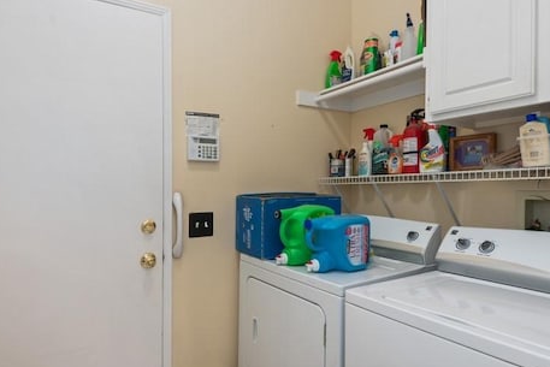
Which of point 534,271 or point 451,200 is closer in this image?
point 534,271

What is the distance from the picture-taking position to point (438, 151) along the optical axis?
160cm

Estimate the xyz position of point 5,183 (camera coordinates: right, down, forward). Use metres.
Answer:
(-1.09, 0.00, 1.48)

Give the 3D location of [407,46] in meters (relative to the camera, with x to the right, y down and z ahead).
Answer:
(0.66, -0.68, 1.78)

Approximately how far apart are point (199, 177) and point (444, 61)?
125 centimetres

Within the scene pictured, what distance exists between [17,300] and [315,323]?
1.21 m

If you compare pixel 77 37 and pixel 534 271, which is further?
pixel 77 37

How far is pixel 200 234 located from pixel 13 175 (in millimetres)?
844

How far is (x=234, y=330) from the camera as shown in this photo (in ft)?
6.56

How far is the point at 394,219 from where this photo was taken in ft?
5.83

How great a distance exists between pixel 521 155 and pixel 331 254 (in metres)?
0.78

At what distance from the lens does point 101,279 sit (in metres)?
1.66

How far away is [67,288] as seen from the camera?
1.59m

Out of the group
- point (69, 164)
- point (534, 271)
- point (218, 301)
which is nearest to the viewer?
point (534, 271)

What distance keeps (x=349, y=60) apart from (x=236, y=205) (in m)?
1.10

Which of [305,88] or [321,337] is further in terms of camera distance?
[305,88]

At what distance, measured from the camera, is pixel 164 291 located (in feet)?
5.90

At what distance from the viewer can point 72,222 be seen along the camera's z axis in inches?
63.0

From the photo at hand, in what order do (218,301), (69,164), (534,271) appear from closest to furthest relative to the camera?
(534,271), (69,164), (218,301)

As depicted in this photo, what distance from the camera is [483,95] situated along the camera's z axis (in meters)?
1.28

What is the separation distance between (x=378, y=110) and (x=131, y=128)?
55.3 inches

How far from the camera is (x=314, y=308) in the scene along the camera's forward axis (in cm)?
137

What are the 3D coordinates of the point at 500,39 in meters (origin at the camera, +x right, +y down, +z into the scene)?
(0.77, -0.50, 1.22)
